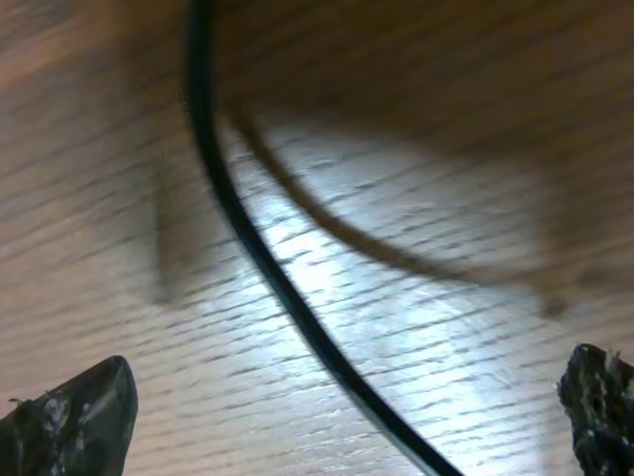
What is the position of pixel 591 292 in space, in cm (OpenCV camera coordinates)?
(6.1, 1.2, 9.9)

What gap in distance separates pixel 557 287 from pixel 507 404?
0.04m

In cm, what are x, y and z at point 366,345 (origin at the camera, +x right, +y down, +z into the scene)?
(1.2, 2.6, 11.2)

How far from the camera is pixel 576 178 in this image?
0.09 meters

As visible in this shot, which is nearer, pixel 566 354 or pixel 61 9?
pixel 61 9

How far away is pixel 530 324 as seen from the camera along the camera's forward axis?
10.4 cm

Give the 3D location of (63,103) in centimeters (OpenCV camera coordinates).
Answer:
(-4.9, -2.6, 9.1)

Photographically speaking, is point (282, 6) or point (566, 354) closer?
point (282, 6)

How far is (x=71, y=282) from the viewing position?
4.40 inches

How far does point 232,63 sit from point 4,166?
0.179ft

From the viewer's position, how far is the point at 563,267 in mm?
97

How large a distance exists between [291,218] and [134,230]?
3.5cm

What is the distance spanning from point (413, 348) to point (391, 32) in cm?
7.1

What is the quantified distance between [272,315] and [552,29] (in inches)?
3.19

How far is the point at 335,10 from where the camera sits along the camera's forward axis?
3.06 inches

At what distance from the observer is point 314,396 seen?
12.2cm

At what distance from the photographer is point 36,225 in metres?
0.10

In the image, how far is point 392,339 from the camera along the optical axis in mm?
110

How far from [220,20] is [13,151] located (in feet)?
0.17

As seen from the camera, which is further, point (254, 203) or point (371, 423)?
point (371, 423)

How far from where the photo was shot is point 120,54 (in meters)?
0.09
